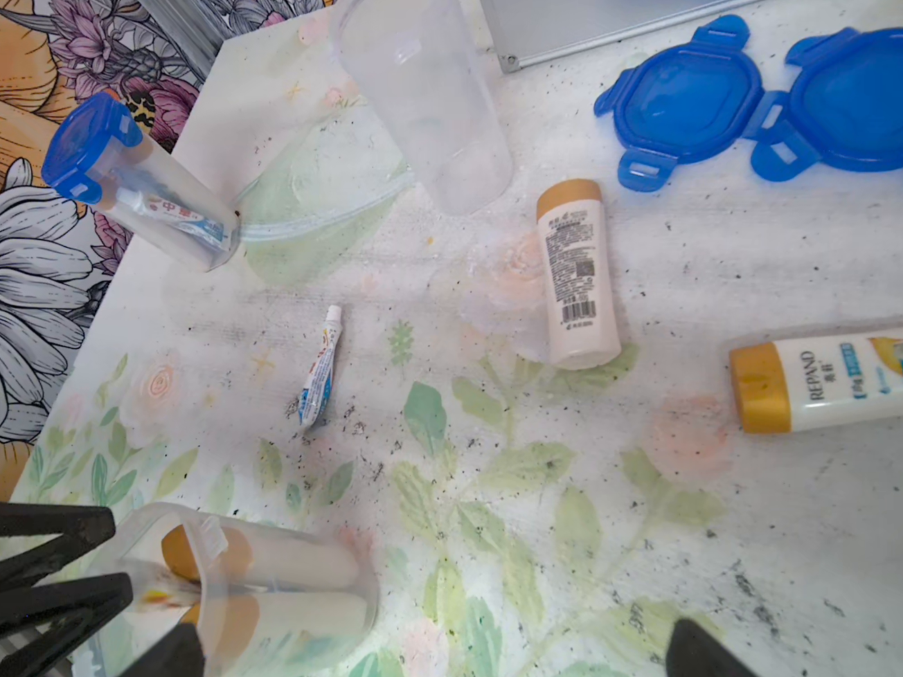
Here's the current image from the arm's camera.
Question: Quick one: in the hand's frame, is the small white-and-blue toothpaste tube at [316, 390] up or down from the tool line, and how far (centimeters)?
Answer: The up/down offset of the small white-and-blue toothpaste tube at [316, 390] from the tool axis, in gripper coordinates, is 8.0cm down.

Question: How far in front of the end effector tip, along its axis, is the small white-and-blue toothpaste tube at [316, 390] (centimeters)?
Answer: The gripper's remaining advance to be level with the small white-and-blue toothpaste tube at [316, 390] is 25.0cm.

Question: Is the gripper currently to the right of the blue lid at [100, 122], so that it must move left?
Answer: Yes

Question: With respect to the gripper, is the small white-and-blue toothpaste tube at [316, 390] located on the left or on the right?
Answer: Compared with the jaws, the small white-and-blue toothpaste tube at [316, 390] is off to the left.

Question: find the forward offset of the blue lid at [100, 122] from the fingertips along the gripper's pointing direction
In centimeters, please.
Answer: In the gripper's forward direction, the gap from the tips to the blue lid at [100, 122] measures 34.7cm.

